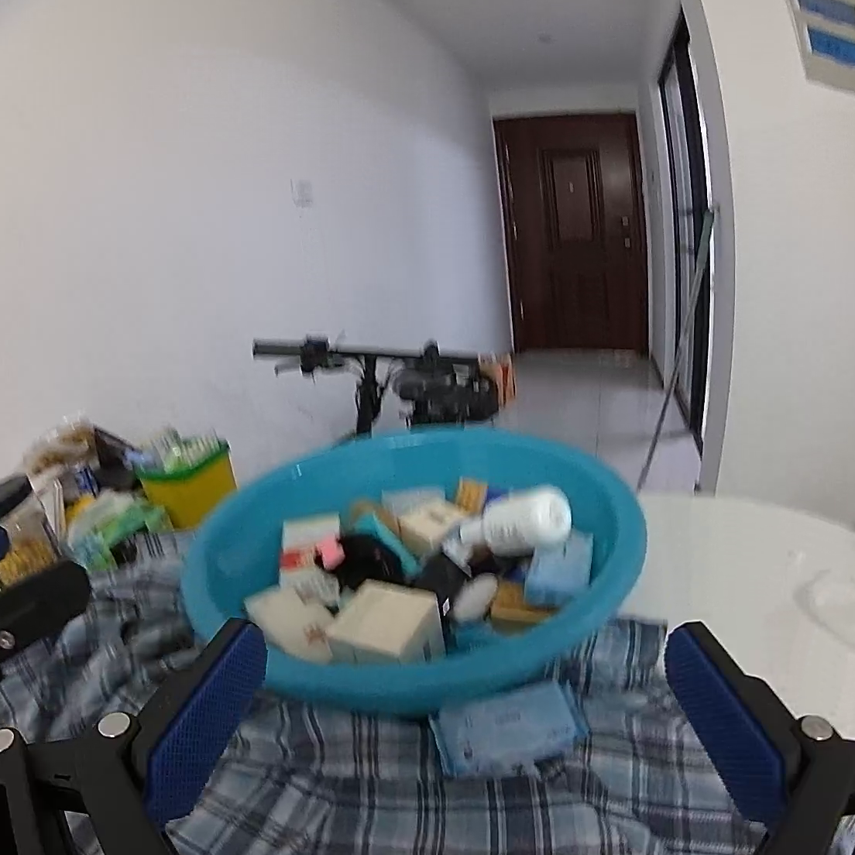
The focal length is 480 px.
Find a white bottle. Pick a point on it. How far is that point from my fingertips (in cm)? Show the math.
Where the fingertips would meet: at (465, 618), depth ~ 12.9 cm
White bottle: at (522, 522), depth ~ 31.7 cm
Ahead = object depth - fingertip depth = 31.7 - 12.9 = 18.8 cm
Right of the fingertips ~ 3.9 cm
Down from the fingertips ~ -1.3 cm
Distance = sqrt(ahead**2 + right**2 + down**2) = sqrt(18.8**2 + 3.9**2 + (-1.3)**2) = 19.2 cm
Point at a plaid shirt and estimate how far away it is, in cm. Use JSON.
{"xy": [328, 836], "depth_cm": 21.6}
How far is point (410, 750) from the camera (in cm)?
25.8
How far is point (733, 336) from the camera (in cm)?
126.7
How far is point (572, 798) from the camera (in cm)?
22.2
